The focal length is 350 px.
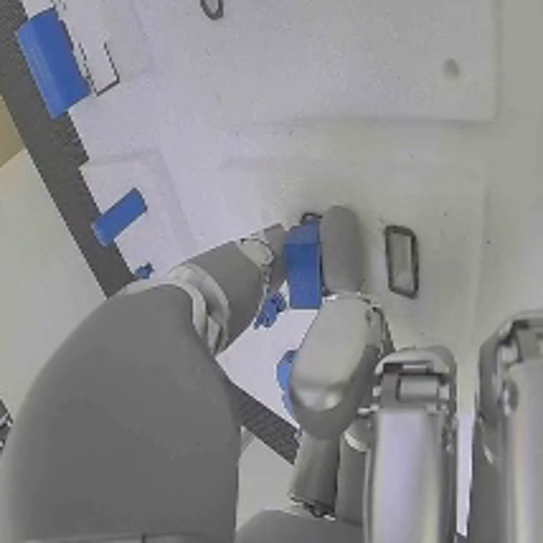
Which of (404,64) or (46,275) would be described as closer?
(404,64)

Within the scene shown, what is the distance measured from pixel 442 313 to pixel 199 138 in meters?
0.13

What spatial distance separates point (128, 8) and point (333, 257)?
14.0 centimetres

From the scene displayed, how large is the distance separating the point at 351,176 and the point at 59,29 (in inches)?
8.71

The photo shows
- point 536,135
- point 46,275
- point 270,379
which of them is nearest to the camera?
point 536,135

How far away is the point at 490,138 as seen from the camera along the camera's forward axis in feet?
0.26

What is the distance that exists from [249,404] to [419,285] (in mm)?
306

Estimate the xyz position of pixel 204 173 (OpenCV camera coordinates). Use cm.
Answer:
(-3.7, -4.3, 18.4)

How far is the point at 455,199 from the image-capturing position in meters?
0.09

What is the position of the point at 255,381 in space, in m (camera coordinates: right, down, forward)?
(-0.016, 0.084, 0.318)

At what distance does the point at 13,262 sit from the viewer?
3.778 ft

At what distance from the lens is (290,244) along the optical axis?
0.420ft

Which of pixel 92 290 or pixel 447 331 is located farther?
pixel 92 290

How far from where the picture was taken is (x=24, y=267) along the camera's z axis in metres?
1.19

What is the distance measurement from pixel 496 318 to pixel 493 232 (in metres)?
0.03

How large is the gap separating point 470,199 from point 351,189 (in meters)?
0.04

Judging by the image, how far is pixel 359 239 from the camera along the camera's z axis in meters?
0.12

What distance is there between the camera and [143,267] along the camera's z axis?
292mm

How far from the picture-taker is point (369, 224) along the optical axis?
11.8 cm

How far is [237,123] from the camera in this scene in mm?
138

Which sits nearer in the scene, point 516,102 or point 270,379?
point 516,102

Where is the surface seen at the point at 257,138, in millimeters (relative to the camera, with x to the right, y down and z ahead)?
(-6, -45, 141)

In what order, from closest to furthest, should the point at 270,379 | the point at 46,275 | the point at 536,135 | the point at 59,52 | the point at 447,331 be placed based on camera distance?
the point at 536,135
the point at 447,331
the point at 59,52
the point at 270,379
the point at 46,275
